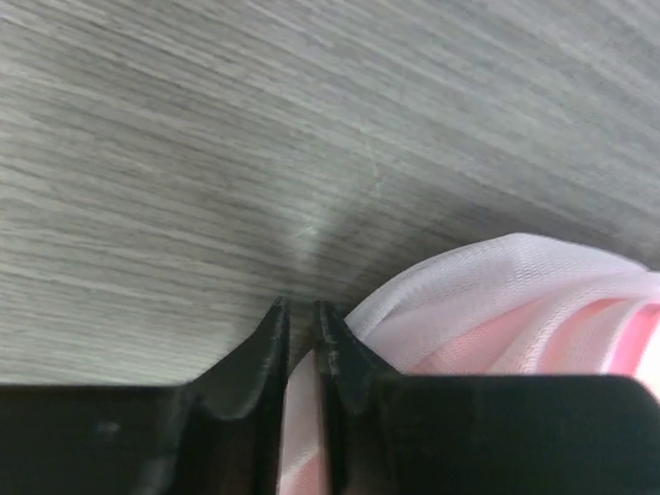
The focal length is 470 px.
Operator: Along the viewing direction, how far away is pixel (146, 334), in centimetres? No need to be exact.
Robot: 14 cm
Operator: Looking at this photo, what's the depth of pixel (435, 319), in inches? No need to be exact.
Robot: 6 in
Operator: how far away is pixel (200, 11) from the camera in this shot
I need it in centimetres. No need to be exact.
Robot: 12 cm
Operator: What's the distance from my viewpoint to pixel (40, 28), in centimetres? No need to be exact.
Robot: 11 cm
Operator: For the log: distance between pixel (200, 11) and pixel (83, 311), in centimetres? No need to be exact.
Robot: 9 cm
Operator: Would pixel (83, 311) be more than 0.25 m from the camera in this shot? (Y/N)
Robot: N
